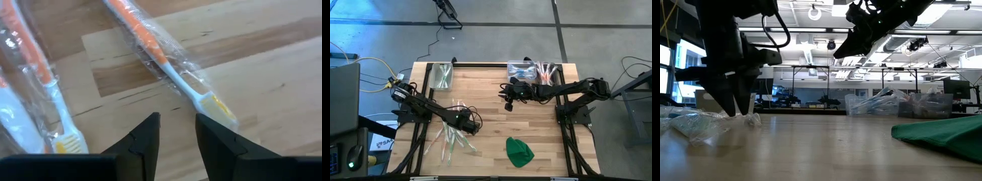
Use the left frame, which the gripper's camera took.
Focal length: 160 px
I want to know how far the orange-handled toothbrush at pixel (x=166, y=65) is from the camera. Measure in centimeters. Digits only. 11.5
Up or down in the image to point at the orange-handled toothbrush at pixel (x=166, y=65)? up
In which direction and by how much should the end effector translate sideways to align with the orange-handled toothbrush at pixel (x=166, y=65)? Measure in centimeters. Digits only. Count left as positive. 0.7
